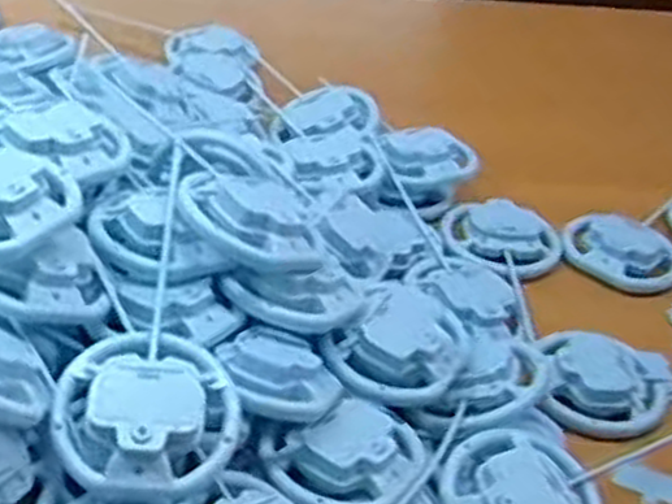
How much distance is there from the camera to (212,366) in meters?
0.60

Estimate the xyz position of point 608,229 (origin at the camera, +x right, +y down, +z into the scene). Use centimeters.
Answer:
(25.5, -2.1, 97.6)

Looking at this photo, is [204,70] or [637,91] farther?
[637,91]

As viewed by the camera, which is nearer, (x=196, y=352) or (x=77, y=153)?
(x=196, y=352)

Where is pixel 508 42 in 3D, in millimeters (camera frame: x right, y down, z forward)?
(217, -264, 1313)

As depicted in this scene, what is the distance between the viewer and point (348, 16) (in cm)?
150.2

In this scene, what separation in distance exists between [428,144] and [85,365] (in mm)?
482

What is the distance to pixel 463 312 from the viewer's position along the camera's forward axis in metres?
0.82

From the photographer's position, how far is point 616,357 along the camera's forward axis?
821mm

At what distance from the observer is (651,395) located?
0.80 m

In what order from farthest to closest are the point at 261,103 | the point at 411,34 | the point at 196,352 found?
the point at 411,34, the point at 261,103, the point at 196,352

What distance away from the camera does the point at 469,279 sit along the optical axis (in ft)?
2.77

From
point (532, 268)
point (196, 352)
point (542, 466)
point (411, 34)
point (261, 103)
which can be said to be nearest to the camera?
point (196, 352)

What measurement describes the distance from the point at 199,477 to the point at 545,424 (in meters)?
0.28

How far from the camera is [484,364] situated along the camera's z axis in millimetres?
735

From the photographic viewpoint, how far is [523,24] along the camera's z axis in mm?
1282

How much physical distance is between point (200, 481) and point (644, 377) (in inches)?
15.77

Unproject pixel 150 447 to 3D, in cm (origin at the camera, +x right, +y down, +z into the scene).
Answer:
(-10.1, 10.6, 55.1)

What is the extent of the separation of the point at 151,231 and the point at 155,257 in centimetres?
2.0

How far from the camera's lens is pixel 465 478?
0.70 m

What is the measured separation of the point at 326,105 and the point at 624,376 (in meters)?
0.40

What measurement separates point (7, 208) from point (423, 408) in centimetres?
31.8

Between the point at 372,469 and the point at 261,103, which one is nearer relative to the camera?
the point at 372,469
